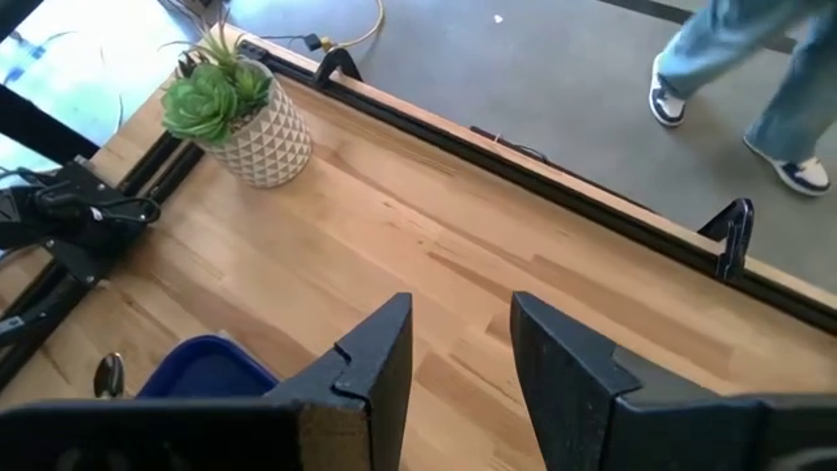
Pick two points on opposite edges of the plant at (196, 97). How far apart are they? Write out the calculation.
Real size ≈ 11.9 cm
Opposite edges: (164, 124), (241, 61)
Apparent size = sqrt((241 - 164)^2 + (124 - 61)^2) = 99 px
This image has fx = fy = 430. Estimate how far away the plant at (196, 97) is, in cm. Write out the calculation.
Depth = focal length * real size / apparent size = 430 * 11.9 / 99 = 51.7 cm
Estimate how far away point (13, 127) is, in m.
0.785
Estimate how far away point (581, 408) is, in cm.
6.9
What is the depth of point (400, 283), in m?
0.539
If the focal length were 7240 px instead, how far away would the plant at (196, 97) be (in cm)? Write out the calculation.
Depth = focal length * real size / apparent size = 7240 * 11.9 / 99 = 870.3 cm
